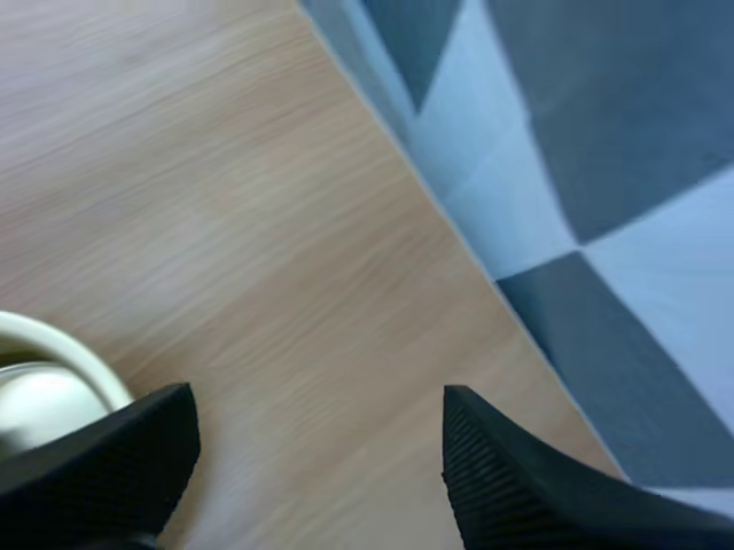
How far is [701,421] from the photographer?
8.78 inches

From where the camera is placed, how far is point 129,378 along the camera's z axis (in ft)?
0.746

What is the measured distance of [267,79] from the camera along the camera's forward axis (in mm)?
258

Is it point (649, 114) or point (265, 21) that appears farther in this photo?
point (265, 21)

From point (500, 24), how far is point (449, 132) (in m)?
0.071

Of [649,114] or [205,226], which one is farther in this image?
[205,226]

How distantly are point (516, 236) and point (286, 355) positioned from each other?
147 mm

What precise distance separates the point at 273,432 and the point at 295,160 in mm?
152

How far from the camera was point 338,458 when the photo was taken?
0.242 m

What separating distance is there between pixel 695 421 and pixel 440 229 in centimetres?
16.6

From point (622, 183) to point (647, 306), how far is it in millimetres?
63

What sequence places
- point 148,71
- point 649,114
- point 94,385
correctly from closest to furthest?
point 649,114 < point 94,385 < point 148,71

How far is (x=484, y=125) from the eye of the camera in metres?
0.239

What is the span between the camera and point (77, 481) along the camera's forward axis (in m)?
0.070

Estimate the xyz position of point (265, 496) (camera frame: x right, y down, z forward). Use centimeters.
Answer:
(-5.5, 11.5, 23.3)

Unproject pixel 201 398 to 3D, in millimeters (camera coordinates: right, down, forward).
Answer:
(-89, 62, 233)

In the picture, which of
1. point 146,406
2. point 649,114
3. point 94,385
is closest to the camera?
point 146,406

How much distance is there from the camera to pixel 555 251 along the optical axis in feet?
0.786

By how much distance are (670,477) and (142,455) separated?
29.0 centimetres

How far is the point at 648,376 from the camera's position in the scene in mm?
233

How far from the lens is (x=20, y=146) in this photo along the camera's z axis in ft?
0.754

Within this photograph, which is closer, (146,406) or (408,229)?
(146,406)

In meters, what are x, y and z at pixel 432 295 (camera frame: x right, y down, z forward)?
(0.037, 0.009, 0.261)
